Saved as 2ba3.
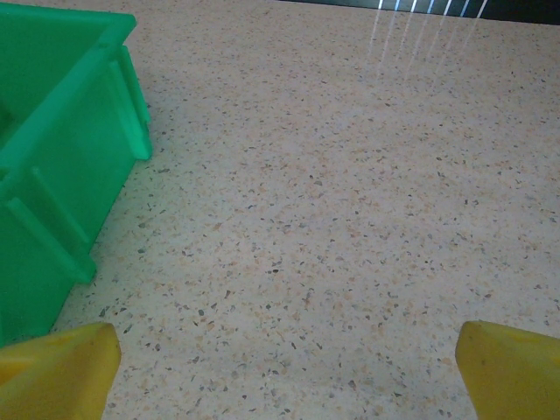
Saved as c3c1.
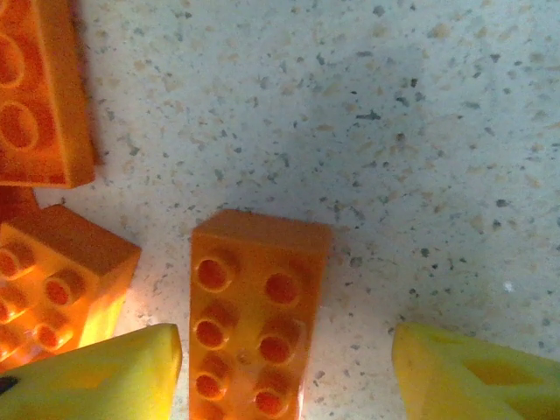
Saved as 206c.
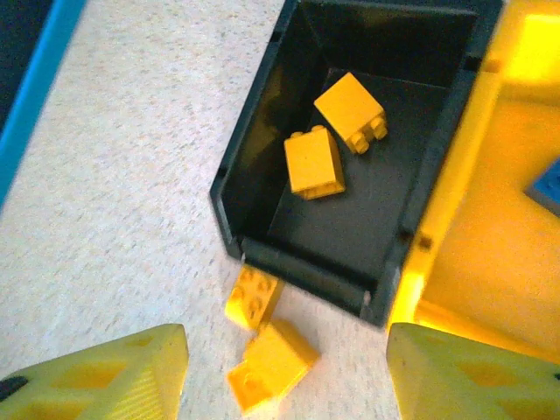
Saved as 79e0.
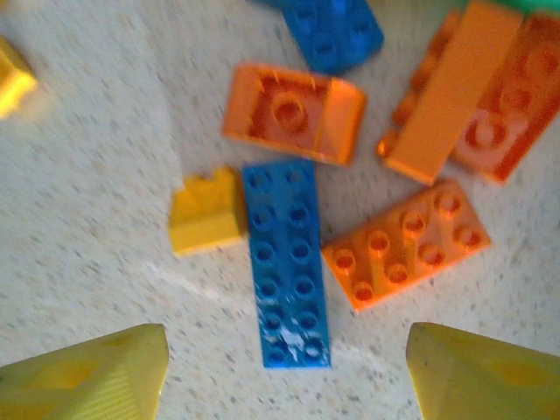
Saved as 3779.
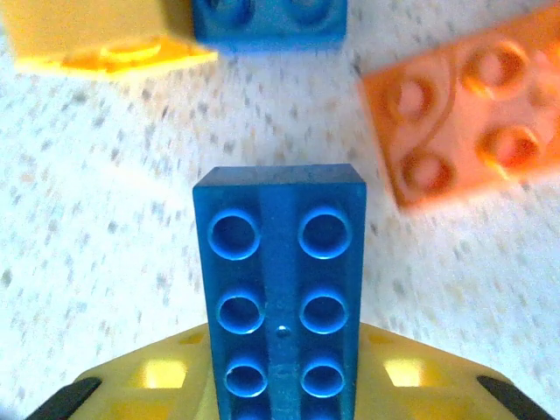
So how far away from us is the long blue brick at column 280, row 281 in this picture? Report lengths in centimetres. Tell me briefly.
The depth is 6.8 centimeters.
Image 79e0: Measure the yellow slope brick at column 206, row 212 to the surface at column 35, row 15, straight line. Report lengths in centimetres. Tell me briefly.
It comes to 14.7 centimeters.
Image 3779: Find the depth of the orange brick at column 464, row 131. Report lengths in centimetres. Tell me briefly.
It's 6.9 centimeters away.
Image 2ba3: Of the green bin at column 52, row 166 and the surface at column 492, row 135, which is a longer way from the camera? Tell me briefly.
That would be the surface at column 492, row 135.
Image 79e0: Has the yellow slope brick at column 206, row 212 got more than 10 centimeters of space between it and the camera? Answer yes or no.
Yes.
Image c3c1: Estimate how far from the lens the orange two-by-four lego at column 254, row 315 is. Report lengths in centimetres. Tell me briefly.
8.2 centimeters, roughly.
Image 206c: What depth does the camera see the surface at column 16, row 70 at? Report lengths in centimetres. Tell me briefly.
I'd estimate 46.0 centimeters.
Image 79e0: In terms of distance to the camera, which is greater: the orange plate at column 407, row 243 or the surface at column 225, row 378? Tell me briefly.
The surface at column 225, row 378 sits farther back.
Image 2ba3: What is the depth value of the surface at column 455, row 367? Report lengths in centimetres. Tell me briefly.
It's 15.7 centimeters away.
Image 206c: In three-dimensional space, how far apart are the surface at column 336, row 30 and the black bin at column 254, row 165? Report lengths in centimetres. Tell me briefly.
It comes to 10.4 centimeters.
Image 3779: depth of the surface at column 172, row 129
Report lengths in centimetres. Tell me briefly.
Its depth is about 9.7 centimeters.
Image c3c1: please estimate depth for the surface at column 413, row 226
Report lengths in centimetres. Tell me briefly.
Close to 8.8 centimeters.
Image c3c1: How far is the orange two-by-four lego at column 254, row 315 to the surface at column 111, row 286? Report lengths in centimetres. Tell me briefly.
4.7 centimeters
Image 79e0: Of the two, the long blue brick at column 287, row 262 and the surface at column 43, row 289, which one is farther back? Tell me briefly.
The surface at column 43, row 289 is farther.
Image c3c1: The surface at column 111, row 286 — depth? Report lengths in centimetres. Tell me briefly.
That's 10.0 centimeters.
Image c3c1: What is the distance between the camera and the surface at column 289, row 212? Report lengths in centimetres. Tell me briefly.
Close to 9.4 centimeters.
